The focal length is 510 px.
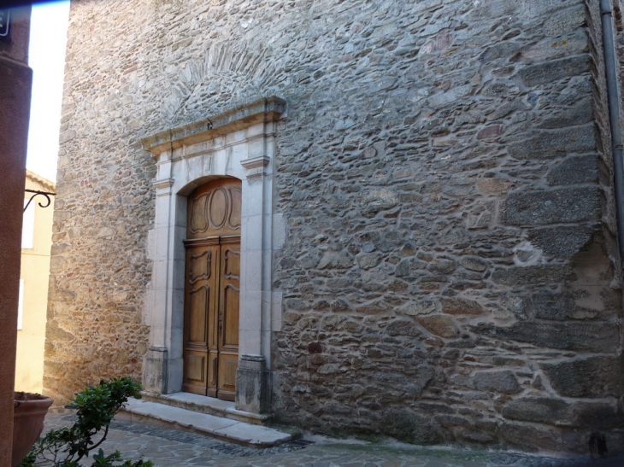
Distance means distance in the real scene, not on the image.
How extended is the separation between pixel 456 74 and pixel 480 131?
558mm

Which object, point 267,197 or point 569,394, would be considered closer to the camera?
point 569,394

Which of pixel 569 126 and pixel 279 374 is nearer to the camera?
pixel 569 126

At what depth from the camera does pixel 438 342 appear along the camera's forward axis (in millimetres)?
4055

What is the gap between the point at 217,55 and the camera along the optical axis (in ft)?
20.4

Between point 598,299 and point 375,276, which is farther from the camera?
point 375,276

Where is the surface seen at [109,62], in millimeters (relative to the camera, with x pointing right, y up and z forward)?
(-3101, 2622, 7816)

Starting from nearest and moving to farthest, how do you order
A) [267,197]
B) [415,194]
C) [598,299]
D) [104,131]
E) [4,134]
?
[4,134], [598,299], [415,194], [267,197], [104,131]

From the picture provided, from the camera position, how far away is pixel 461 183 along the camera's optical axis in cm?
411

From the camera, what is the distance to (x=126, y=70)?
7.51 m

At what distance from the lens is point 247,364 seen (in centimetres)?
521

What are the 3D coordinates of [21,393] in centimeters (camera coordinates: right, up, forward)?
(-175, -96, 307)

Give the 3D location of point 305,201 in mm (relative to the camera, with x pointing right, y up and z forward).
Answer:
(-64, 324, 5086)

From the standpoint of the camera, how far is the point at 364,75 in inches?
189

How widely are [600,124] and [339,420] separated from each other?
3.21 metres

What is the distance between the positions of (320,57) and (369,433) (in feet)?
11.9

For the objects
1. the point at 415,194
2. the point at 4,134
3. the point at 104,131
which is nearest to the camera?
the point at 4,134

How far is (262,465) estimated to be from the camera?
389 centimetres

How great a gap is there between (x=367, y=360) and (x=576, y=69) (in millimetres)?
2799

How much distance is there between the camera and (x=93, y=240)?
7.55 m

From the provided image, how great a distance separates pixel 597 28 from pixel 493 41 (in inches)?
31.6

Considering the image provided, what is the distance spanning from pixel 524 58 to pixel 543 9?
37 cm

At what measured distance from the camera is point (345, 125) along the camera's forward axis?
15.9 ft
